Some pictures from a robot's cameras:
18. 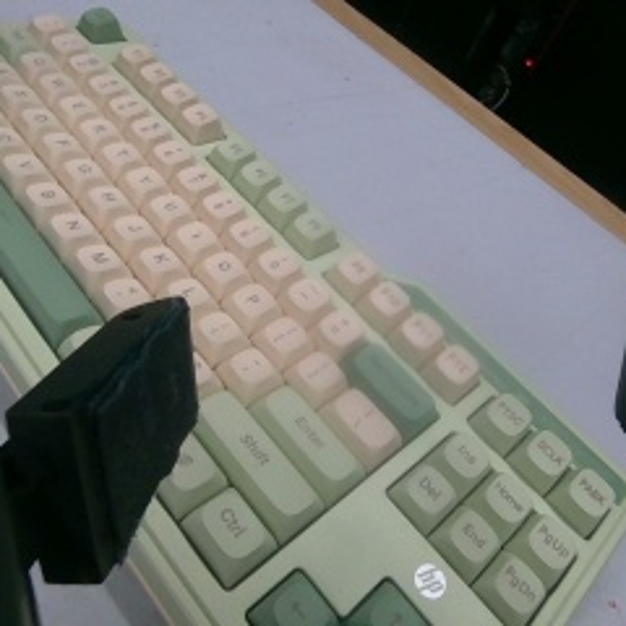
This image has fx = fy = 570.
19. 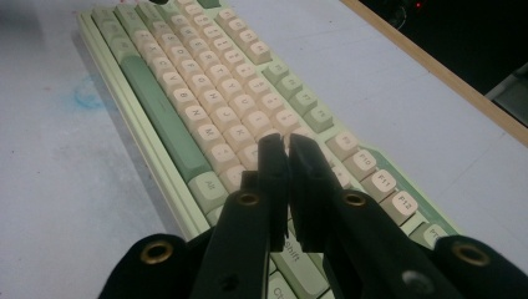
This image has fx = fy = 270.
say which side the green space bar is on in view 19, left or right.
left
